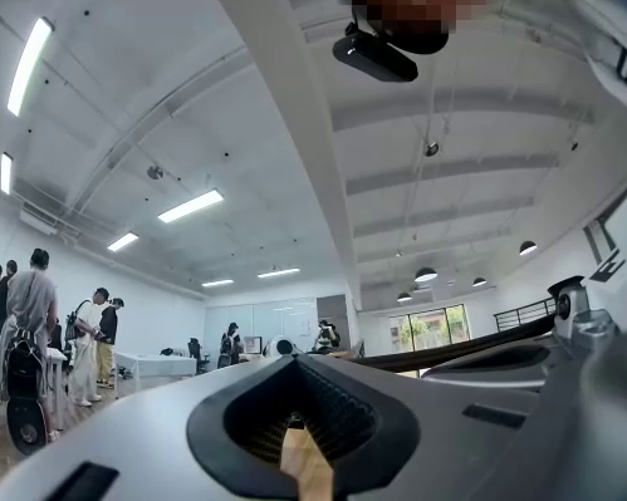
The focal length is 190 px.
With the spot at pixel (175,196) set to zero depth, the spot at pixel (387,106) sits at -89 cm.
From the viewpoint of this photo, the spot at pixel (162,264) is 474 cm away.
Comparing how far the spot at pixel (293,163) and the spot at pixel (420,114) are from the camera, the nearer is the spot at pixel (420,114).
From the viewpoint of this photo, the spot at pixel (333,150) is 113 cm away.
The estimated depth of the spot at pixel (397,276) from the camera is 705 cm.
